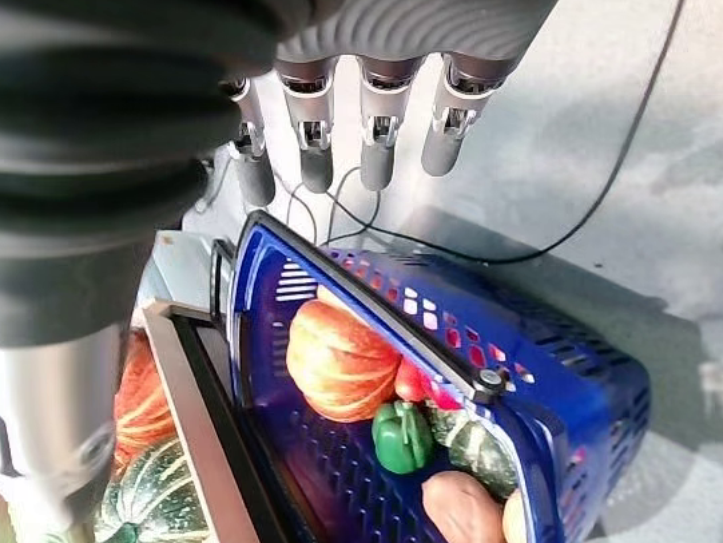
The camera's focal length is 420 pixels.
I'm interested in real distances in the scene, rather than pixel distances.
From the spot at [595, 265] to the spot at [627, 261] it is 34mm.
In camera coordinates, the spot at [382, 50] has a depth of 98mm.
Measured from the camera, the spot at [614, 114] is 535mm away.
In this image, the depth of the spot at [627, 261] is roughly 514mm.
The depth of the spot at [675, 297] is 480mm.
